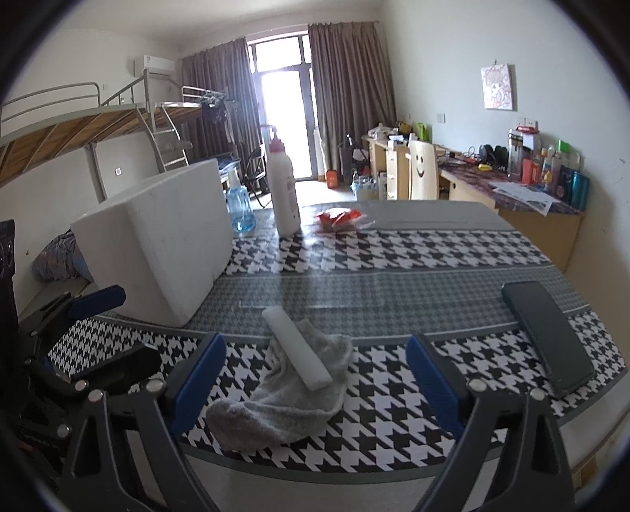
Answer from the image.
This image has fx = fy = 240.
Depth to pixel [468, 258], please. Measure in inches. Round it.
12

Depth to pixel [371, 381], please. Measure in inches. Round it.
7

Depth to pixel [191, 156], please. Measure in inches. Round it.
134

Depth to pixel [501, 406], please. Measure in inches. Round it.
2

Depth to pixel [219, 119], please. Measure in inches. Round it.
95

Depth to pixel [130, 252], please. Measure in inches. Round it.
8

